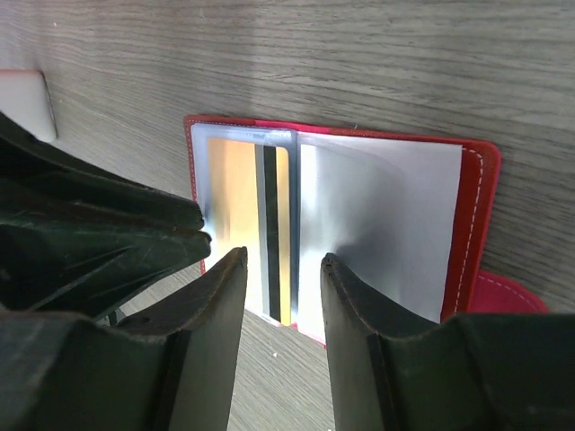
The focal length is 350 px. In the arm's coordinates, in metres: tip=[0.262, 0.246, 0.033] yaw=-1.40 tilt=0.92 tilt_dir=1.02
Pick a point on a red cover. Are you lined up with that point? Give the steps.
Red cover: pixel (480, 157)
Going straight down, the gripper lands at: (303, 248)
Offset right in the picture: about 0.065 m
Offset up in the picture: about 0.049 m
Picture right, in the arm's axes = (cos(yaw), sin(yaw)) = (cos(-1.40), sin(-1.40)) = (0.170, -0.985)
Picture up, in the arm's axes = (-sin(yaw), cos(yaw)) = (0.985, 0.170)
Move = offset right * picture right + offset up * picture up = 0.065 * (0.170, -0.985) + 0.049 * (0.985, 0.170) = (0.059, -0.056) m
Goal = tip + move = (0.262, 0.246) + (0.059, -0.056) = (0.321, 0.190) m
Distance to move = sqrt(0.059^2 + (-0.056)^2) = 0.081 m
Lined up (within 0.02 m)? 0.081 >= 0.02, so no
